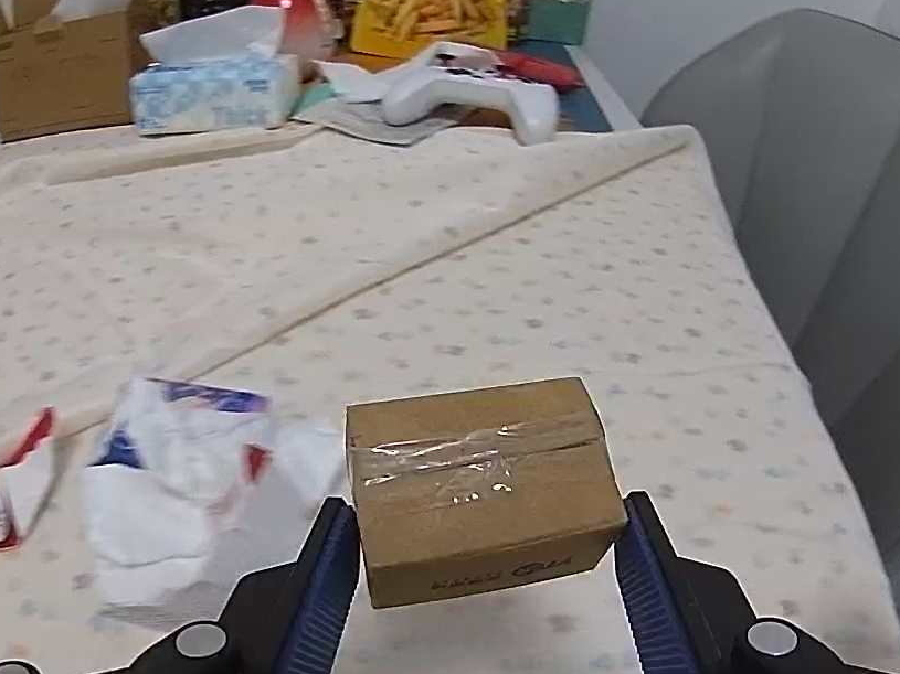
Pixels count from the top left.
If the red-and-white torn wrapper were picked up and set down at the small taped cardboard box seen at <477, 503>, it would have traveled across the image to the right.
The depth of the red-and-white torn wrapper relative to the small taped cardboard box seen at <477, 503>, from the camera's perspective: farther.
